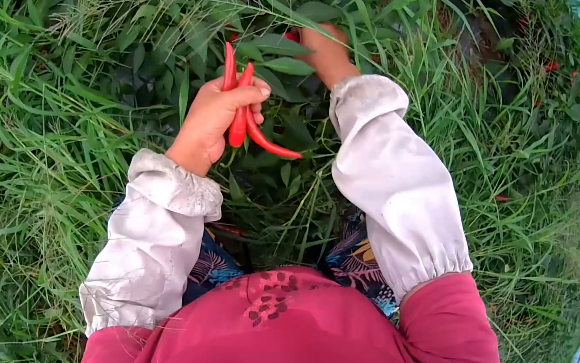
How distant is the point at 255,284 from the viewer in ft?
1.108

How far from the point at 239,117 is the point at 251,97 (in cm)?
3.3

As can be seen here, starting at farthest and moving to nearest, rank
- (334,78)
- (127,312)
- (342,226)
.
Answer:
(342,226) > (334,78) > (127,312)

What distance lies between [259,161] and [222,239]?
0.185 metres

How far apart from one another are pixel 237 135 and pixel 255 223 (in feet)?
1.143

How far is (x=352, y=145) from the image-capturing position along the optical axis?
318mm

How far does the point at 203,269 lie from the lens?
1.207 ft

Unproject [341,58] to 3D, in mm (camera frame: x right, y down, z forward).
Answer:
(81, -182, 356)

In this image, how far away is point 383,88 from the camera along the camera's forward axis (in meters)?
0.312

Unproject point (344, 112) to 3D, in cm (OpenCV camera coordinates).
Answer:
(7.4, -9.1, 33.6)

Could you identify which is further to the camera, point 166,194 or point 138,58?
point 138,58

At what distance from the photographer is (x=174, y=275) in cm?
27.5

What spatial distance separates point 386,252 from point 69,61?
1.821ft

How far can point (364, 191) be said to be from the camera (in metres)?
0.296

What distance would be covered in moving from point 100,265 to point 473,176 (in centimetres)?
90.9

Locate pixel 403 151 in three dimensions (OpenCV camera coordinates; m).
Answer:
(0.132, -0.035, 0.281)

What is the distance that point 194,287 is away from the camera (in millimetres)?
356

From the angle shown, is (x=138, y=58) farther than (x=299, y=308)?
Yes

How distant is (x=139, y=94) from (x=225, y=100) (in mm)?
443

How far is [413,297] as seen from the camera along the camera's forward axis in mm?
209

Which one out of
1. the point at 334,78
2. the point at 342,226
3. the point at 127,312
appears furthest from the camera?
the point at 342,226

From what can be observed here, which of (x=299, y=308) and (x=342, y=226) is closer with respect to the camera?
(x=299, y=308)

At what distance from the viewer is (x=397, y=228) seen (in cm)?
23.3
